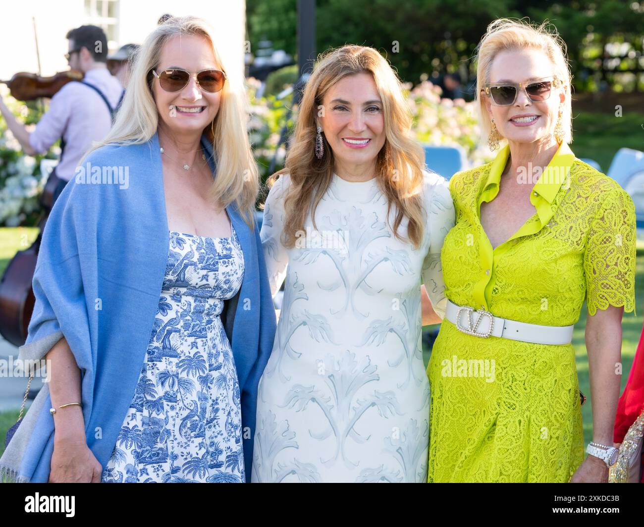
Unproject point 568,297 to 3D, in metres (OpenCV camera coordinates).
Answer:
(0.83, 0.11, 2.65)

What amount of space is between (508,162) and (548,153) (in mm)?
188

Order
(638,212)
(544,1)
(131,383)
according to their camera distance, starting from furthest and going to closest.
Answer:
(544,1), (638,212), (131,383)

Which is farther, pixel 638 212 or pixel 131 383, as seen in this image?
pixel 638 212

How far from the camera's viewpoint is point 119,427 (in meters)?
2.51

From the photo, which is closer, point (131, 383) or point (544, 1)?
point (131, 383)

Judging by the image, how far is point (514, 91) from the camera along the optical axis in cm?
275

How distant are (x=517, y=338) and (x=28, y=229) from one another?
1000 centimetres

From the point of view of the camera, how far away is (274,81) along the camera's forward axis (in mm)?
19625

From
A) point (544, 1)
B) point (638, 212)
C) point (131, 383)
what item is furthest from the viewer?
point (544, 1)

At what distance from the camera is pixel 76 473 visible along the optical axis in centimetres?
245

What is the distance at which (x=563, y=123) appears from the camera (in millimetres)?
2846

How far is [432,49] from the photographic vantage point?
23641mm

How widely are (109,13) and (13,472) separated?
29.0 ft

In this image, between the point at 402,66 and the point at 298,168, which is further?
the point at 402,66

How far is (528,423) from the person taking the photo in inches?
105

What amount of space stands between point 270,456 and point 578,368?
4.14 metres

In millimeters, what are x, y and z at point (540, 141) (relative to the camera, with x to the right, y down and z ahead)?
(780, -435, 2787)

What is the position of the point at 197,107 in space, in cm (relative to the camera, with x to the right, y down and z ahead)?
(-44, -56, 279)

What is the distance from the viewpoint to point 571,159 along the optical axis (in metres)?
2.76

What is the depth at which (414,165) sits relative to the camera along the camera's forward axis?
293 cm

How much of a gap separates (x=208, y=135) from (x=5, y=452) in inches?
52.9

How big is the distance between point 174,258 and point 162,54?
2.43 ft
